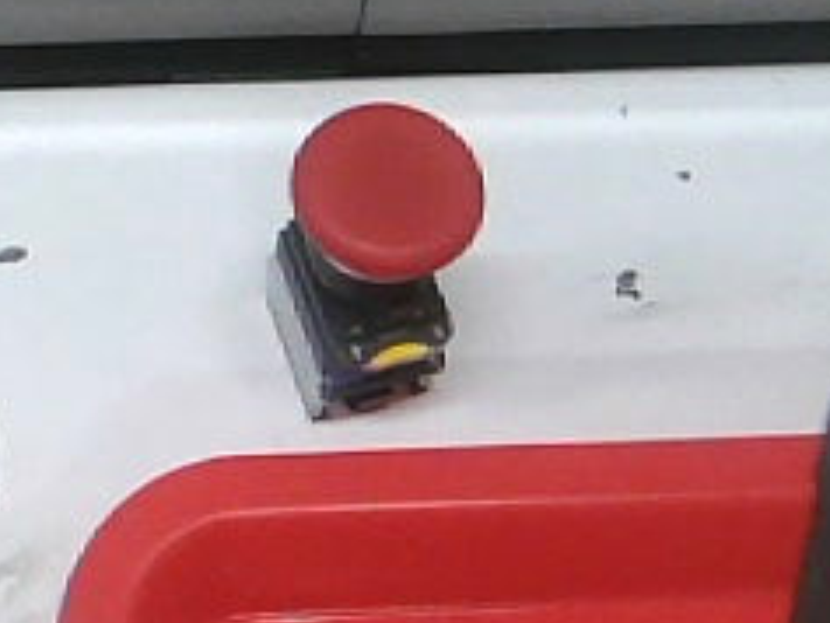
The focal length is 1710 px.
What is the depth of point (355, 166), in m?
0.34
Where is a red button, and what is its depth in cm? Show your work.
Location: (390, 194)
Endpoints: (292, 190), (481, 190)
Size in the image = 481 − 292 = 189 px
Real size ≈ 3.7 cm
Distance = focal length × real size / size in the image = 1710 × 3.7 / 189 = 33.5 cm
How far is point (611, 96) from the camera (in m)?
0.44
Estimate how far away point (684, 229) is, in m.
0.42
